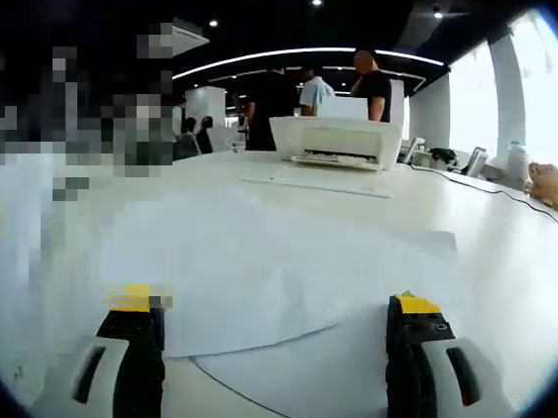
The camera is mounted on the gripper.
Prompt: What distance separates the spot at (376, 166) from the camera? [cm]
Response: 53.7

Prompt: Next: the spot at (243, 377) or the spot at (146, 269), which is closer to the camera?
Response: spot at (243, 377)

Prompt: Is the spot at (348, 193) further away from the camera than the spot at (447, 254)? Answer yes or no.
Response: Yes.

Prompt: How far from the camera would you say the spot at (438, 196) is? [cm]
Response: 34.4

